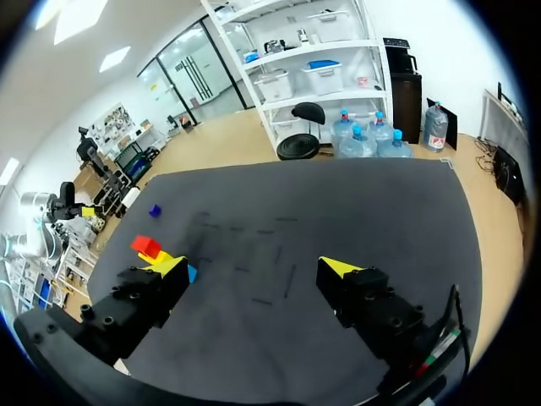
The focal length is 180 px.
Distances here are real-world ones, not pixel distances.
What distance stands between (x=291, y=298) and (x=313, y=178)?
255 millimetres

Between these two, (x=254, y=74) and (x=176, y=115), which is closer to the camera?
(x=254, y=74)

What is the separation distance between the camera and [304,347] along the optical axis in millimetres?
175

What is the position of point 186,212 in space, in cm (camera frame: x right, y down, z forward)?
(-20.6, 4.6, 48.3)

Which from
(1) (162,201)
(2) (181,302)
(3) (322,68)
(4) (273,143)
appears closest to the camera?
(2) (181,302)

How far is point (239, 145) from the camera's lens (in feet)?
7.81

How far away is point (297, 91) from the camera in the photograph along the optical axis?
136.2 centimetres

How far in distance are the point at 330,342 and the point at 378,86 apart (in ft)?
5.22

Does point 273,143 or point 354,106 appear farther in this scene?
point 273,143

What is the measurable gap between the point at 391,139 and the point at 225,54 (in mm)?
3161

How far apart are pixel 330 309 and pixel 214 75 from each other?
3901 millimetres

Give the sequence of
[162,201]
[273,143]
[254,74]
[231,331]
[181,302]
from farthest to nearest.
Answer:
1. [254,74]
2. [273,143]
3. [162,201]
4. [181,302]
5. [231,331]

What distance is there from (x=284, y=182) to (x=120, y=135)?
4.23 metres

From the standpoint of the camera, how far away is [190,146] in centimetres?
316.3

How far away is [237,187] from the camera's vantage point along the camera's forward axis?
18.37 inches

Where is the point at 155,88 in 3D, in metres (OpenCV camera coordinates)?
(-2.566, -2.697, 3.295)

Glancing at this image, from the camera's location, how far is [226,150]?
2.43 meters

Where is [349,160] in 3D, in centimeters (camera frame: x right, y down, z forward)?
(21.5, -8.6, 37.8)

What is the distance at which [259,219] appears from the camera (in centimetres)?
36.6

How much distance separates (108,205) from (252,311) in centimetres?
379.7

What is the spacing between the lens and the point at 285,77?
116.9cm

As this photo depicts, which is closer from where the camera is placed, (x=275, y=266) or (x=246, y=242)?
(x=275, y=266)

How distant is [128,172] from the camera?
3.18 metres
